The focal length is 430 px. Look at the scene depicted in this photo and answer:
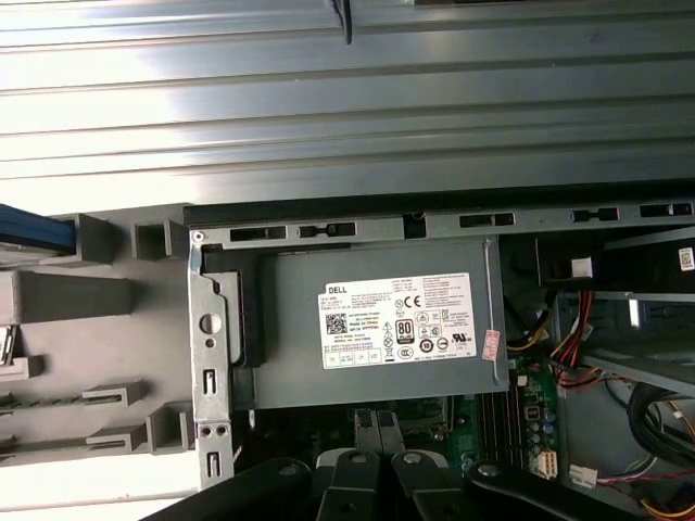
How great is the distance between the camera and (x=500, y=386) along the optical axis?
215mm

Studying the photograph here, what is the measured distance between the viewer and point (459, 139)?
0.38 m

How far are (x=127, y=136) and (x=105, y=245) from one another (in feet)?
0.33

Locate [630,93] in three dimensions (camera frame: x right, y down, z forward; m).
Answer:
(0.258, -0.157, 0.387)

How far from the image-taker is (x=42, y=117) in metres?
0.38

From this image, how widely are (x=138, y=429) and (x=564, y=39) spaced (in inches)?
19.82

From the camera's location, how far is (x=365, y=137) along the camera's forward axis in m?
0.38

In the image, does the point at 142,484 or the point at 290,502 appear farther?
the point at 142,484

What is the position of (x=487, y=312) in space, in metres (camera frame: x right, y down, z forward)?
(0.071, 0.023, 0.217)

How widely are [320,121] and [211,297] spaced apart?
23.3cm

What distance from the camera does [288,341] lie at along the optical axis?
8.43 inches

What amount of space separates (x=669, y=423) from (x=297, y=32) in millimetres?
445

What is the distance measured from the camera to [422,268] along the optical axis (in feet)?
0.71

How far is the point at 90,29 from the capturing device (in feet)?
1.25

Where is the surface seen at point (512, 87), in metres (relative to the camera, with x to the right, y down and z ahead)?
(0.148, -0.162, 0.384)

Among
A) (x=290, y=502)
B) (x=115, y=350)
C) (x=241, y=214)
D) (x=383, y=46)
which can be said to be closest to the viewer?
(x=290, y=502)

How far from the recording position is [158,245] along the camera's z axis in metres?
0.35

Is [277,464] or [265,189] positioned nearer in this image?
[277,464]

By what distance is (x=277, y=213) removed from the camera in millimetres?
207

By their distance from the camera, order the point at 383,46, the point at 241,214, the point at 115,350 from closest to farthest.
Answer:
the point at 241,214
the point at 115,350
the point at 383,46

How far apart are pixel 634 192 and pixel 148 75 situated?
0.39m

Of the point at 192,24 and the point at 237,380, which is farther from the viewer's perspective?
the point at 192,24

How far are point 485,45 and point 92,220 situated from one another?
1.220 feet
